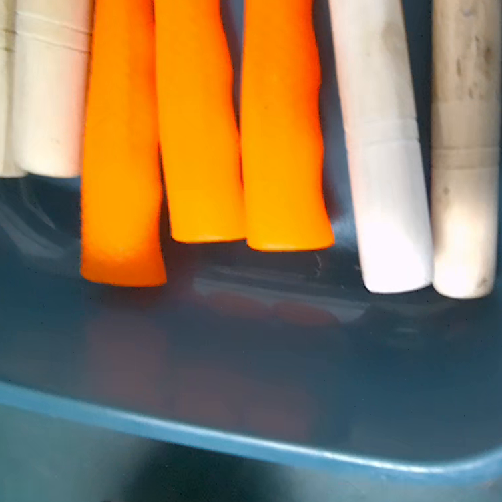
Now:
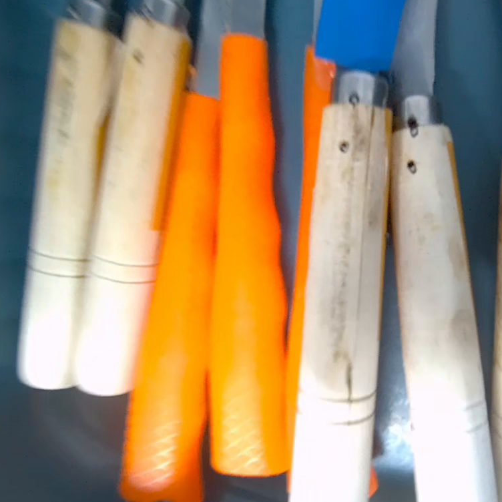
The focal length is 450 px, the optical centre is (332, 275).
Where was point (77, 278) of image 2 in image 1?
[6, 50]
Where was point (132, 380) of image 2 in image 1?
[78, 158]
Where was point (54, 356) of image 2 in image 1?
out of view
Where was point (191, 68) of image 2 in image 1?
out of view
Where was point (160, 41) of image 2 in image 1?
out of view
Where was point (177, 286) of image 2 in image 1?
[114, 49]
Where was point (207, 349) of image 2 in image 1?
[153, 117]
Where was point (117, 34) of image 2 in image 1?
out of view
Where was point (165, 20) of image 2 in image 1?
out of view
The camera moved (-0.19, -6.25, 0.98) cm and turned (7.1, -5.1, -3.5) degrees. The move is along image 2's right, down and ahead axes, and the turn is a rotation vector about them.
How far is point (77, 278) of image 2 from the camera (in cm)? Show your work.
In image 1: (6, 50)
Lens distortion: small, but non-square pixels can throw off triangulation
Estimated depth ~ 17.0 cm
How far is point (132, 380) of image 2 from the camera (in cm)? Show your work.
In image 1: (78, 158)
Lens distortion: small, but non-square pixels can throw off triangulation
Estimated depth ~ 17.5 cm
